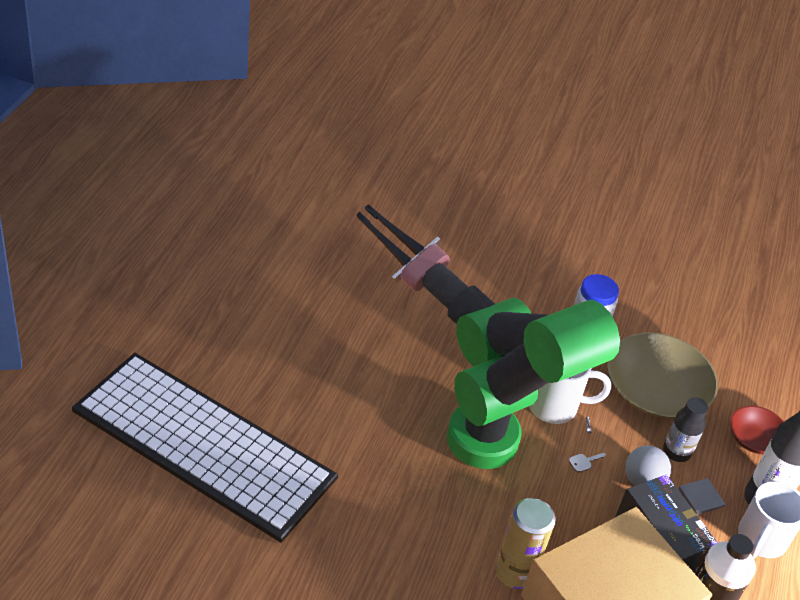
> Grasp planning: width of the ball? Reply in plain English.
Approximately 0.2 ft.
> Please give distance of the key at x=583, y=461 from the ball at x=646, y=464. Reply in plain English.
I'd say 0.3 ft.
